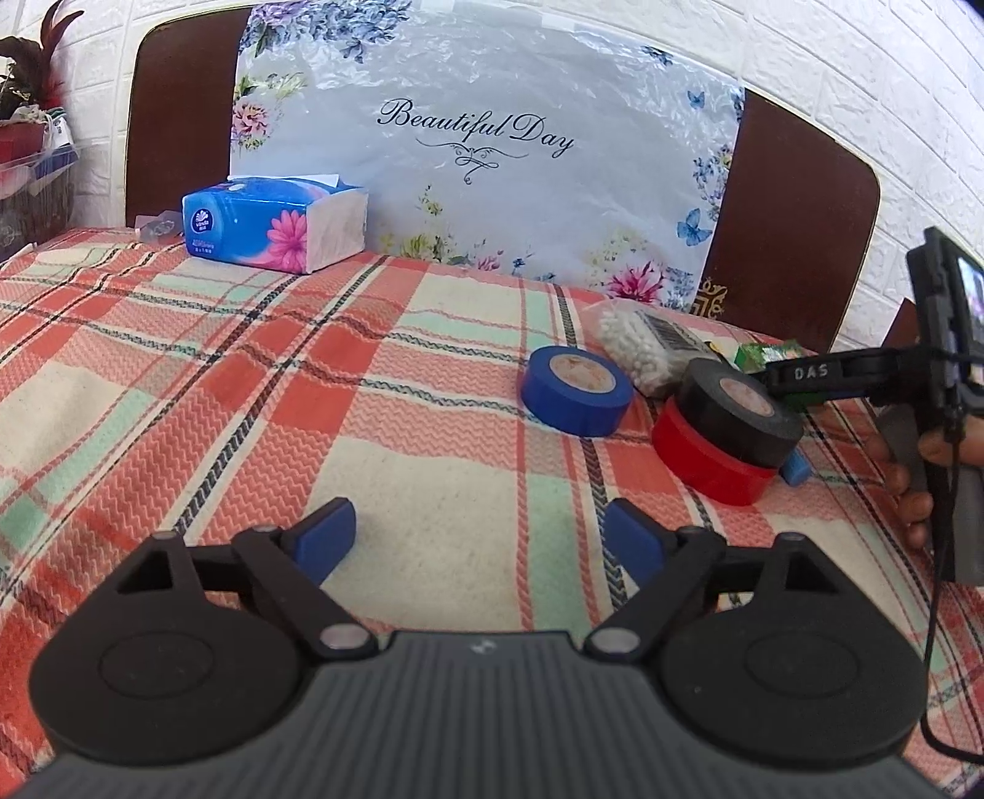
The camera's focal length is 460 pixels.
Question: How far off is the black tape roll at (741,412) from whoever took this picture? Roughly is fine. Reply in plain English.
Answer: About 19 cm.

Question: From where the camera stands, is the blue tissue pack at (274,222) or the red roll at (708,461) closer? Reply in plain English.
Answer: Looks like the red roll.

Question: The blue roll at (575,391) less wide than 9 cm?
Answer: yes

